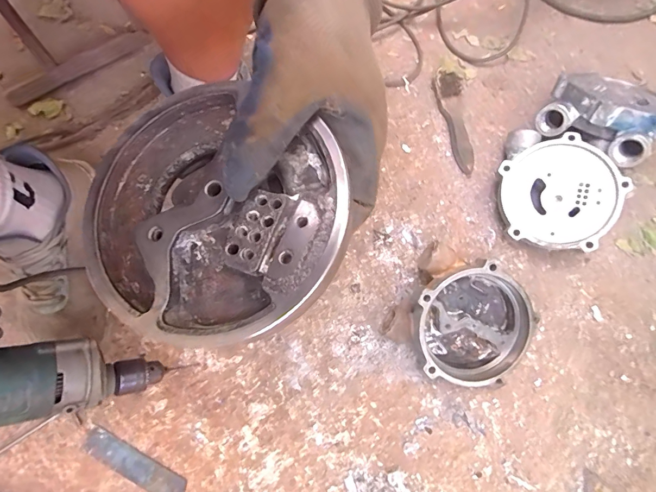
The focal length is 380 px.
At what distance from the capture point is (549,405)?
57.1 centimetres

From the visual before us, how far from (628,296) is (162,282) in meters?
0.704

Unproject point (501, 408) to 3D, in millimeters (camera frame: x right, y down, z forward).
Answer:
(257, 241, 566)

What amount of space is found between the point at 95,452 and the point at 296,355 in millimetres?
312

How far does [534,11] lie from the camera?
2.384 feet

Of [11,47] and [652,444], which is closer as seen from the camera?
[652,444]

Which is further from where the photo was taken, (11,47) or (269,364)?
(11,47)

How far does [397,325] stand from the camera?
0.534m

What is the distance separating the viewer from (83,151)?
65.1 centimetres

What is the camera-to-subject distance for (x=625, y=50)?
2.368 feet

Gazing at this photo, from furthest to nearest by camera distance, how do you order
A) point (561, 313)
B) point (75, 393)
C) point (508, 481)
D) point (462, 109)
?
point (462, 109) → point (561, 313) → point (508, 481) → point (75, 393)

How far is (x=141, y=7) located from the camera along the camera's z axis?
31.6 centimetres

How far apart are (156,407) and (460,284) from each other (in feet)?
1.568

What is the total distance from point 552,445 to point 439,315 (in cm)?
25.8

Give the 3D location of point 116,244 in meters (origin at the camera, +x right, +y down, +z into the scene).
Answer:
(-0.119, -0.001, 0.216)

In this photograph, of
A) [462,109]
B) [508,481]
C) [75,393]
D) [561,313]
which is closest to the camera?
[75,393]

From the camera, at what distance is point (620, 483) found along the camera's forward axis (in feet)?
1.811

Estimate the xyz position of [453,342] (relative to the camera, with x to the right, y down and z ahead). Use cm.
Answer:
(18.9, 14.6, 57.6)

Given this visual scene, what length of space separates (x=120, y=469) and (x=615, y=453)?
71.3 centimetres

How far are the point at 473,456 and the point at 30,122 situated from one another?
886 millimetres

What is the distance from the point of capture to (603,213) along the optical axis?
1.850ft

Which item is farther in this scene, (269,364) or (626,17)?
(626,17)

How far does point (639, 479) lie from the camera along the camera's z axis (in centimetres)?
55.4
